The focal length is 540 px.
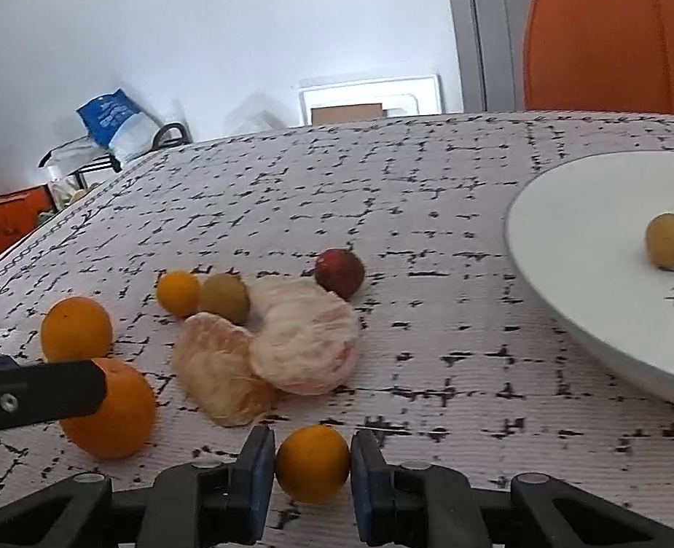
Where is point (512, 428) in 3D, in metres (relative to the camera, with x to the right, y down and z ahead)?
(0.062, 0.053, 0.178)

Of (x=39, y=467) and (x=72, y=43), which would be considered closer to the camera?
(x=39, y=467)

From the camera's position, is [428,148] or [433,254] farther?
[428,148]

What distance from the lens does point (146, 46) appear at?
71.31 inches

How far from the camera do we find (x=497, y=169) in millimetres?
373

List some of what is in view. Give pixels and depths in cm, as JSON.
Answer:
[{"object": "white bowl", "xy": [592, 296], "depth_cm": 22.4}, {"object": "yellow fruit", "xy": [668, 240], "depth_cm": 22.7}]

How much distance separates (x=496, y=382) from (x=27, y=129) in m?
2.499

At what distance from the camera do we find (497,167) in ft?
1.225

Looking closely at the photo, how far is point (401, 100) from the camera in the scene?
5.566 feet

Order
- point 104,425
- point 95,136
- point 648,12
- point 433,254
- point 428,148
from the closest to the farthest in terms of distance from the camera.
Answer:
point 104,425 < point 433,254 < point 428,148 < point 648,12 < point 95,136

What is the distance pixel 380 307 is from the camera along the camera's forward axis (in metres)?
0.257

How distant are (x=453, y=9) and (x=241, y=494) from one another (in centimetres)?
169.1

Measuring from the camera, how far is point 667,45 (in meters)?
0.635

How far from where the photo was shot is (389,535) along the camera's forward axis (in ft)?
0.297

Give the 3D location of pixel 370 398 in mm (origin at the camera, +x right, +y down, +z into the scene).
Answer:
(13, 48, 206)

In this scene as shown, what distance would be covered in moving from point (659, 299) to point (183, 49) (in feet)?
6.258

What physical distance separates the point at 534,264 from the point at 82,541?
0.625 ft

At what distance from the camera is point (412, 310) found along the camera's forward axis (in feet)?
0.820
